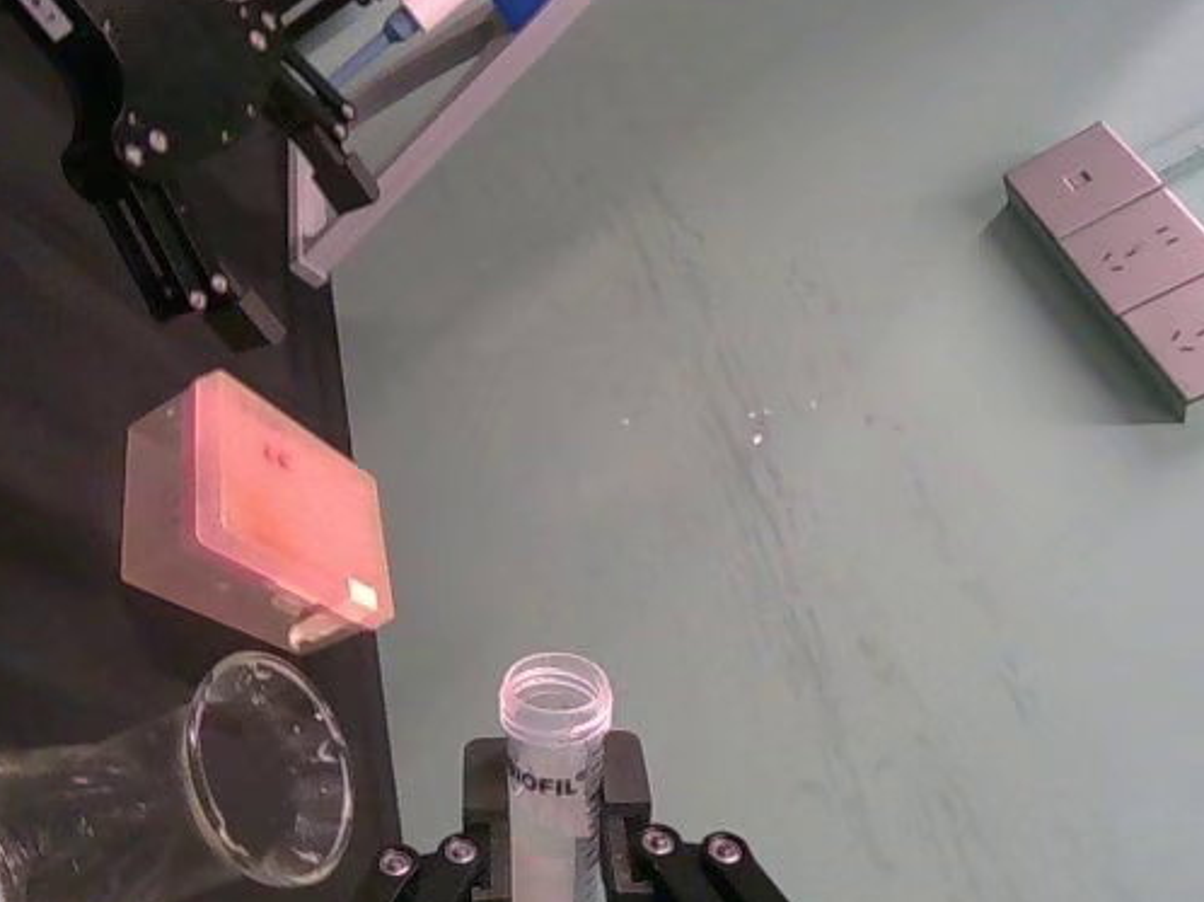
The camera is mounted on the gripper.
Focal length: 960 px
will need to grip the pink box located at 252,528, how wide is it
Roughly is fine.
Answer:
The pink box located at 252,528: about 0.13 meters.
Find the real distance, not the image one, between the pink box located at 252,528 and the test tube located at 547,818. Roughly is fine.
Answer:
Estimated: 0.25 meters.
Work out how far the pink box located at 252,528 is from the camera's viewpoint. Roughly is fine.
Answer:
The camera is 0.38 meters from the pink box located at 252,528.
